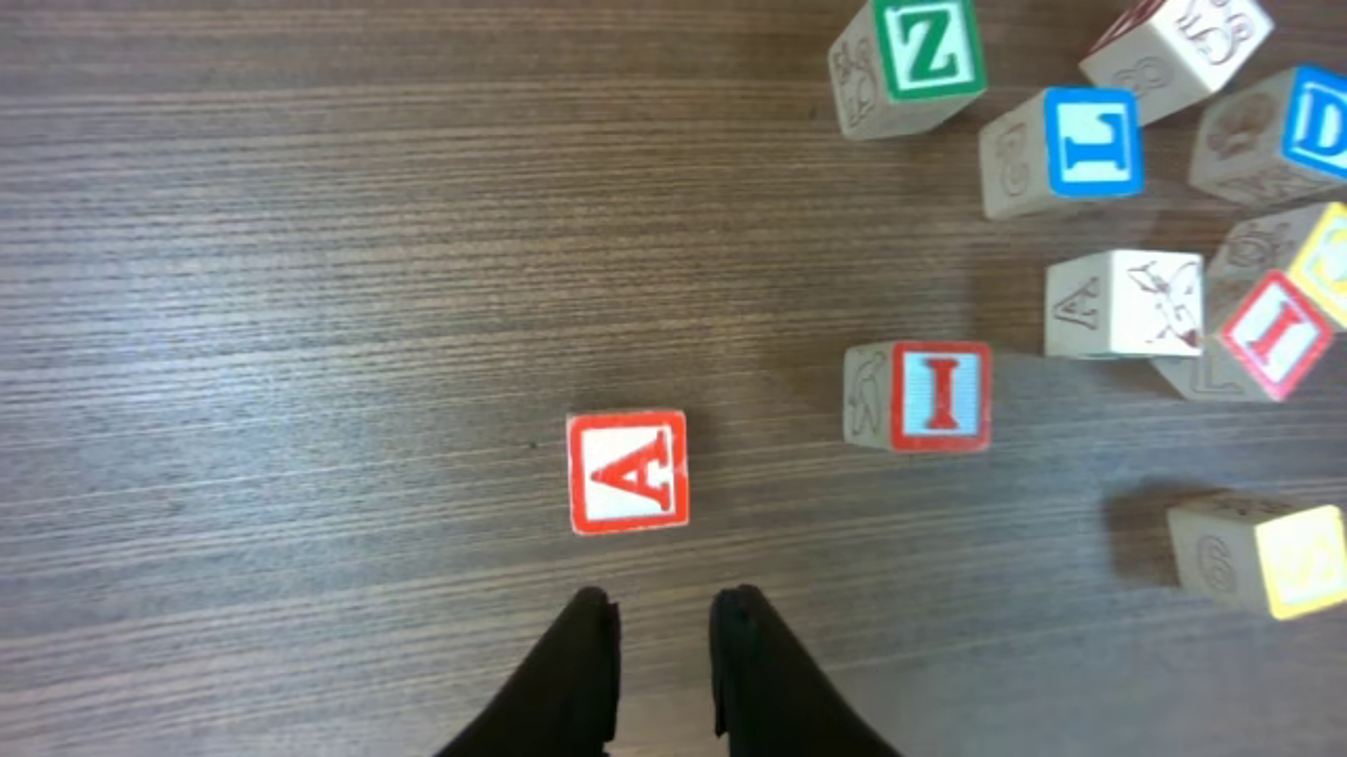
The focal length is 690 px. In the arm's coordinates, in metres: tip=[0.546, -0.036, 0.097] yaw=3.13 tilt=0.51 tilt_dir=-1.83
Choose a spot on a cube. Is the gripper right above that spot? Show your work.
Cube: at (628, 472)
Going straight down, the gripper lands at: (628, 525)
Offset right in the image ≈ 0.000 m
Offset up in the image ≈ 0.014 m
Image right, in the arm's axes = (cos(yaw), sin(yaw)) = (cos(3.13), sin(3.13)) = (-1.000, 0.012)
Image up, in the arm's axes = (-sin(yaw), cos(yaw)) = (-0.012, -1.000)
Move = offset right × image right + offset up × image up = 0.000 × (-1.000, 0.012) + 0.014 × (-0.012, -1.000) = (0.000, -0.014) m
Goal = tip + move = (0.546, -0.036) + (0.000, -0.014) = (0.546, -0.050) m
Distance to move = √(0.000² + (-0.014)²) = 0.014 m
Lined up (within 0.02 m)? 0.014 < 0.02, so yes
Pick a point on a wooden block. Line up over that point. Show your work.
Wooden block: at (1127, 305)
Going straight down, the gripper lands at: (628, 525)
Offset right in the image ≈ 0.142 m
Offset up in the image ≈ 0.062 m
Image right, in the arm's axes = (cos(yaw), sin(yaw)) = (cos(3.13), sin(3.13)) = (-1.000, 0.012)
Image up, in the arm's axes = (-sin(yaw), cos(yaw)) = (-0.012, -1.000)
Move = offset right × image right + offset up × image up = 0.142 × (-1.000, 0.012) + 0.062 × (-0.012, -1.000) = (-0.143, -0.060) m
Goal = tip + move = (0.546, -0.036) + (-0.143, -0.060) = (0.403, -0.096) m
Distance to move = √((-0.143)² + (-0.060)²) = 0.155 m
Already lined up (within 0.02 m)? 0.155 ≥ 0.02, so no
